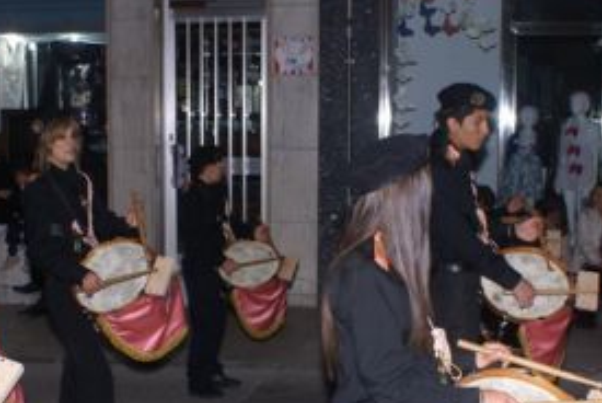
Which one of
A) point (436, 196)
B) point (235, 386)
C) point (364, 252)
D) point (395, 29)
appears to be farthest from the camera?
point (395, 29)

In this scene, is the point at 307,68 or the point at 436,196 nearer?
the point at 436,196

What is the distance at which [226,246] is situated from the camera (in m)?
9.18

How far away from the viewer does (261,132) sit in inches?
530

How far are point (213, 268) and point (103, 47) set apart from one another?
5.84 m

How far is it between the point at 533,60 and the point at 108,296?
775 centimetres

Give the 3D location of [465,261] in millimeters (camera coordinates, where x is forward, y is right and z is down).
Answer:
(5819, 816, 301)

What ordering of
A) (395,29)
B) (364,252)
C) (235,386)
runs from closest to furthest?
(364,252)
(235,386)
(395,29)

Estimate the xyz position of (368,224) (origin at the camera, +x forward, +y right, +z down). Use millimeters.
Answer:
(3671, 212, 73)

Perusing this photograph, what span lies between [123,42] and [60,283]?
7.43 m

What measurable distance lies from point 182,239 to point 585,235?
5094 millimetres

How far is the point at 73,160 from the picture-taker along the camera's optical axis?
6.49 metres

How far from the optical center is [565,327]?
684 centimetres

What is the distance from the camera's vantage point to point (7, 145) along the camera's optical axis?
14211mm

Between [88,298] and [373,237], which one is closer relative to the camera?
[373,237]

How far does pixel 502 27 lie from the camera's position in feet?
42.7

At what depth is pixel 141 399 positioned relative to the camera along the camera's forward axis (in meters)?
9.03

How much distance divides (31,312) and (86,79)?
9.76 ft

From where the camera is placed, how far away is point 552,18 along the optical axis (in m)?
12.9

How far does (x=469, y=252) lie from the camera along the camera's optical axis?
5.77 m

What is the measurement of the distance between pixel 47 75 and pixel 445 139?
9.12 metres

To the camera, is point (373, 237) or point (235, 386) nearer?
point (373, 237)

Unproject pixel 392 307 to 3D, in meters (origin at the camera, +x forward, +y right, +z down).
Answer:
(3.58, 0.28, 0.33)
